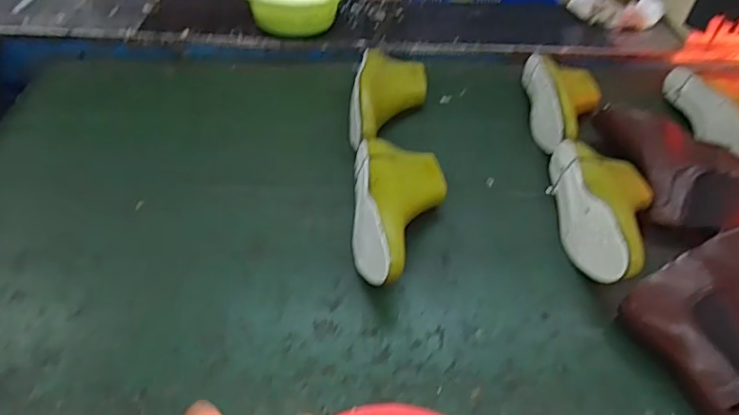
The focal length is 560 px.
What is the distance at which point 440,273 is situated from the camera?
690mm

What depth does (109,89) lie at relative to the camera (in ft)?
3.107

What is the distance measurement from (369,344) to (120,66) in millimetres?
709

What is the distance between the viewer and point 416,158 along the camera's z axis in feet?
2.567

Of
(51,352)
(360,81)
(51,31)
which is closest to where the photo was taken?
(51,352)

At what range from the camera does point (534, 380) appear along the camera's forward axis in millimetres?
591

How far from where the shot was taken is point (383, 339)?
2.029ft

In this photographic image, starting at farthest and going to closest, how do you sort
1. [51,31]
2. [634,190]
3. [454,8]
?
[454,8] > [51,31] > [634,190]

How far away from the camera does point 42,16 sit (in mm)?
1054

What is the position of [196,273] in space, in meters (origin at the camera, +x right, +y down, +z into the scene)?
(-0.208, 0.079, 0.670)

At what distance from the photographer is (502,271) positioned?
0.702 m

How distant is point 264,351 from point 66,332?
21.8cm

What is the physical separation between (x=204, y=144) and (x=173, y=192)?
0.362 ft

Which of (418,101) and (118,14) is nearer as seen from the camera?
(418,101)

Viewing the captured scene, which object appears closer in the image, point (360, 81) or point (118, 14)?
point (360, 81)

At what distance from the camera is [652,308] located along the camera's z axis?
0.624 meters

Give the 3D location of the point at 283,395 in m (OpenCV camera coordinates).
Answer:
(-0.086, 0.188, 0.562)

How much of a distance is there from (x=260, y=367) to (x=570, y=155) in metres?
0.515

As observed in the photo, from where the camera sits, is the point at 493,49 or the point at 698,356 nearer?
the point at 698,356

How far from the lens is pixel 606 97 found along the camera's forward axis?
110.9cm

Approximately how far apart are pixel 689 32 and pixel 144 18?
1.068 meters

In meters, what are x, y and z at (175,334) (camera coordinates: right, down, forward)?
(-0.212, 0.139, 0.609)
